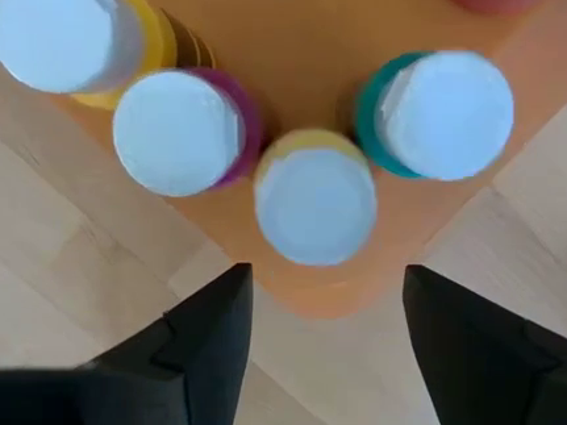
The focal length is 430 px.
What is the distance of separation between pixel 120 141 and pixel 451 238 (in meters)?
0.157

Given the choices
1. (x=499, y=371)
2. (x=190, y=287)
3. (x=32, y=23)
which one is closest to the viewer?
(x=499, y=371)

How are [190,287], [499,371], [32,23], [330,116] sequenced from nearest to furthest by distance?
1. [499,371]
2. [32,23]
3. [330,116]
4. [190,287]

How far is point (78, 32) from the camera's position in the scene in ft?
0.293

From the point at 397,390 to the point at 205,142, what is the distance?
0.587 ft

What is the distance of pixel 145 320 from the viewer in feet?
0.702

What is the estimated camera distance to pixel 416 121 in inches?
3.53

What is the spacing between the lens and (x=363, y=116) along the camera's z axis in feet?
0.365

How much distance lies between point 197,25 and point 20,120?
0.092 meters

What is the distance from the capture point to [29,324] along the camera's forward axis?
217 millimetres

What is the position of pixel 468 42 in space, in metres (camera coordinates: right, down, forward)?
(0.079, -0.072, 0.179)

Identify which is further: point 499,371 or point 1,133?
point 1,133

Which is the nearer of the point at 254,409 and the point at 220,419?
the point at 220,419

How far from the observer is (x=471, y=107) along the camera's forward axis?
88 mm

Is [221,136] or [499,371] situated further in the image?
[221,136]

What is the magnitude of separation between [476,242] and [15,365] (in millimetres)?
240

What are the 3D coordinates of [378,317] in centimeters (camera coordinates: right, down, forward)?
(4.7, 5.2, 20.9)

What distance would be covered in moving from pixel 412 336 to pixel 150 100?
0.079 m

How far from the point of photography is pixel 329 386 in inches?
8.59

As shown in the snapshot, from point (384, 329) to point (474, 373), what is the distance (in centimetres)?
14.2

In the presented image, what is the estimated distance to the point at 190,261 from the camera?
206 millimetres

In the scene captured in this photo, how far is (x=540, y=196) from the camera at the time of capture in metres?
0.193

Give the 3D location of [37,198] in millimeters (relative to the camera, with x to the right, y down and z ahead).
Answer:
(-116, -7, 203)
